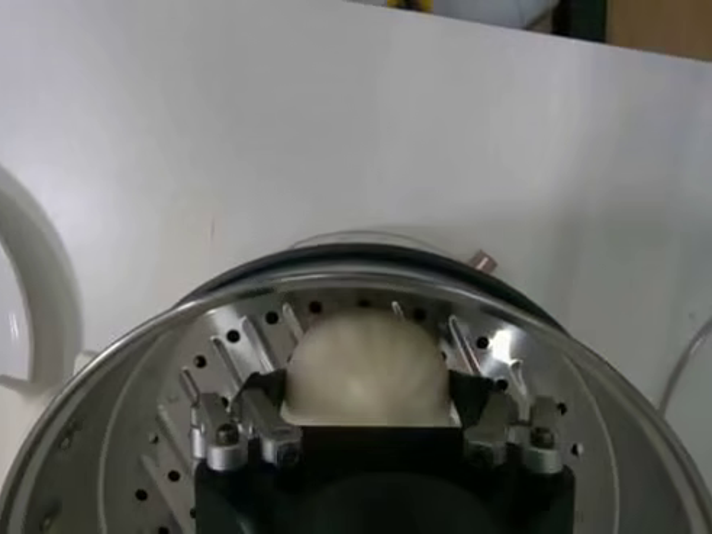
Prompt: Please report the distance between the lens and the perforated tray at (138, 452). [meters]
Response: Roughly 0.256 meters.

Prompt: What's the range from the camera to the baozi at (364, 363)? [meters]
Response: Somewhere near 0.230 meters.

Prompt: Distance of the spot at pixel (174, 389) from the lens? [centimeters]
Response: Roughly 25.0 centimeters.

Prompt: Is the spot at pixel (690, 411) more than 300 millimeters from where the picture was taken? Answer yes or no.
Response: yes

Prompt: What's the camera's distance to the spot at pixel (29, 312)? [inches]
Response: 14.8 inches.

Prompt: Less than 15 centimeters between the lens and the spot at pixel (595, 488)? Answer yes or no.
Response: no

